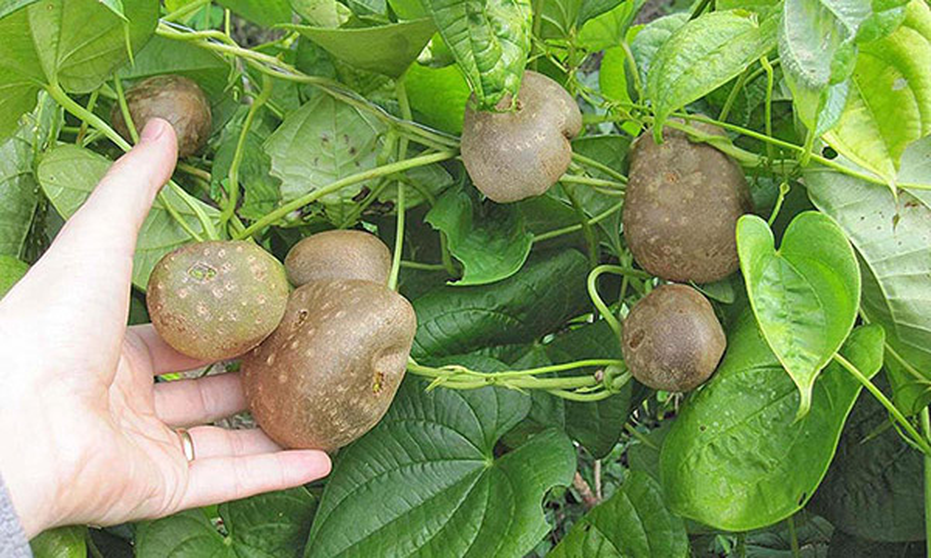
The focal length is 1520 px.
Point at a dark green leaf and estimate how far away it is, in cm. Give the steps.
Position in the image: (759, 433)
Edges: (678, 513), (874, 326)
Apparent span = √((874 - 678)² + (513 - 326)²) = 271 px
True span ≈ 11.7 cm
Distance = focal length × true span / apparent span = 1520 × 11.7 / 271 = 65.6 cm
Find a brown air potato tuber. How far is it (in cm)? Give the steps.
Position in the image: (329, 363)
Edges: (269, 436), (393, 292)
Apparent span = √((393 - 269)² + (436 - 292)²) = 190 px
True span ≈ 8.3 cm
Distance = focal length × true span / apparent span = 1520 × 8.3 / 190 = 66.4 cm
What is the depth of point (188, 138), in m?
0.756
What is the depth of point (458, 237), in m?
0.719
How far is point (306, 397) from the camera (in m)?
0.657
